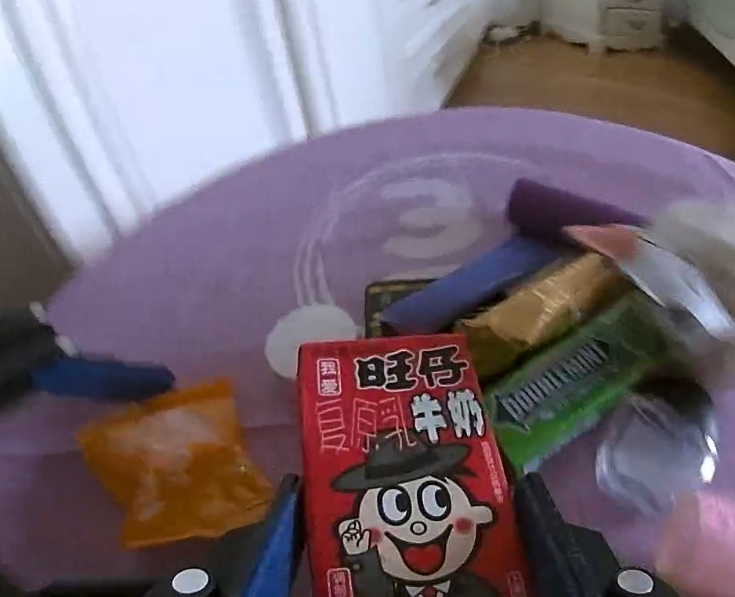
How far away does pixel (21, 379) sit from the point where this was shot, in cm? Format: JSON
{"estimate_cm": 14.0}

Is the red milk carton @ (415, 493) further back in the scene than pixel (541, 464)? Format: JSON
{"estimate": false}

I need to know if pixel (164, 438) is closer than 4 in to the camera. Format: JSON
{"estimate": false}

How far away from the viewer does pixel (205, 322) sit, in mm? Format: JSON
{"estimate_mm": 231}

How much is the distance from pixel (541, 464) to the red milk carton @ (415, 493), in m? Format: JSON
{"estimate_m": 0.074}

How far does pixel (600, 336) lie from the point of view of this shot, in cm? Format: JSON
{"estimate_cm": 16.1}

